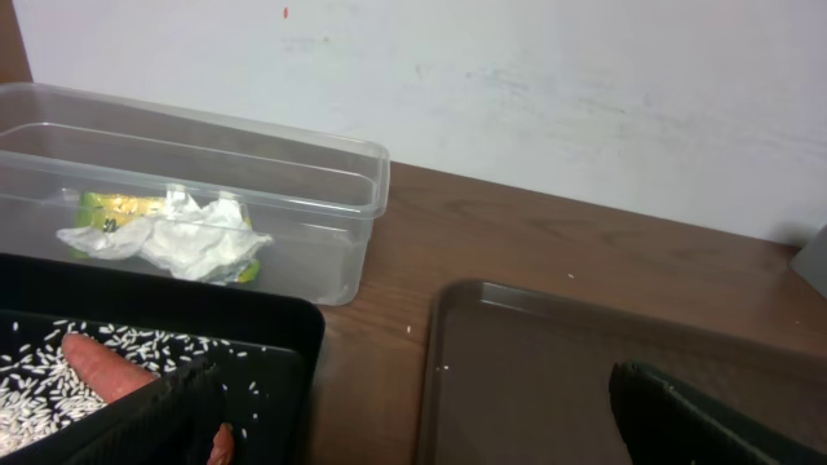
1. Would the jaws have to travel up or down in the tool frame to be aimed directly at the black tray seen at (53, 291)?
down
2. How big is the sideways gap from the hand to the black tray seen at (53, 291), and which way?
23.8 cm left
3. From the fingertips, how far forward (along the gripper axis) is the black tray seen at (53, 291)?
roughly 15.7 cm
